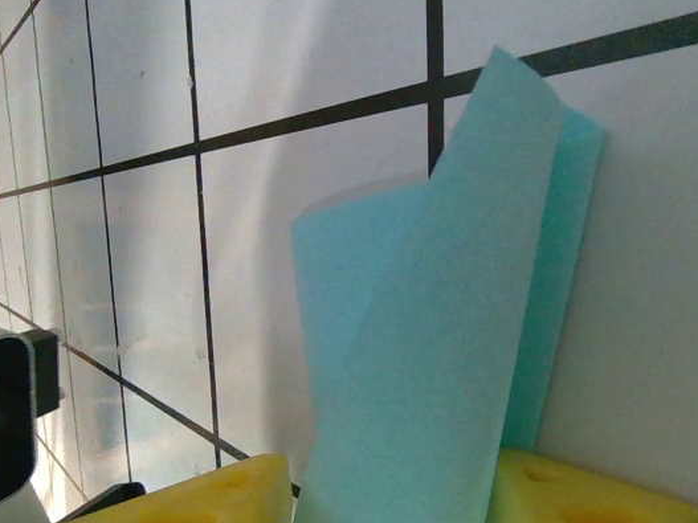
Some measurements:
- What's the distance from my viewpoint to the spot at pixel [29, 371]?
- 0.13 meters
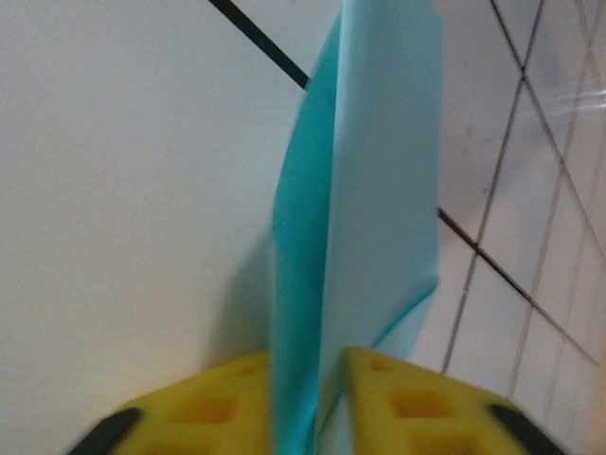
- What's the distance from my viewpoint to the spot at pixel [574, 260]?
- 0.31 meters
